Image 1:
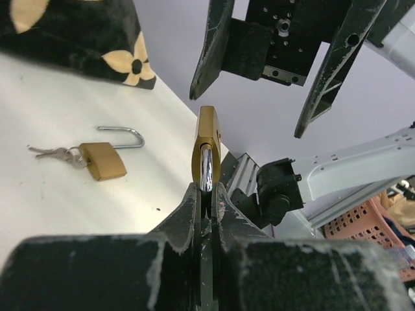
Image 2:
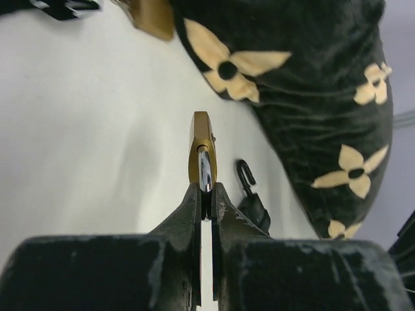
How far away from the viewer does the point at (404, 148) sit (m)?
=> about 0.820 m
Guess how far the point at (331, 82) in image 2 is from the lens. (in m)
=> about 0.365 m
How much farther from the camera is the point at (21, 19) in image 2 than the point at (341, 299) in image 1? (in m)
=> 0.143 m
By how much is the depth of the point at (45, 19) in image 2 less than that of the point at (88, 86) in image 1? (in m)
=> 0.254 m
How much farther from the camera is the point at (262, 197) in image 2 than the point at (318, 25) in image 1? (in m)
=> 0.212 m
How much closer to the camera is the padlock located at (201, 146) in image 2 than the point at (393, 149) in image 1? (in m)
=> 0.214 m
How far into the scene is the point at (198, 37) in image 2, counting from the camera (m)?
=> about 0.316 m
